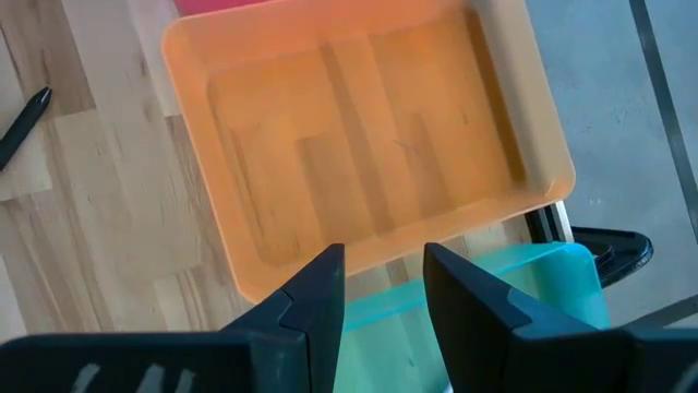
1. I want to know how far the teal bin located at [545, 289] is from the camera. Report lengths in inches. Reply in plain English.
The range from the camera to the teal bin located at [545, 289] is 12.8 inches.
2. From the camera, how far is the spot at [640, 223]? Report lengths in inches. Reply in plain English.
The camera depth at the spot at [640, 223] is 52.8 inches.
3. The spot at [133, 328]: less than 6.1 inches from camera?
no
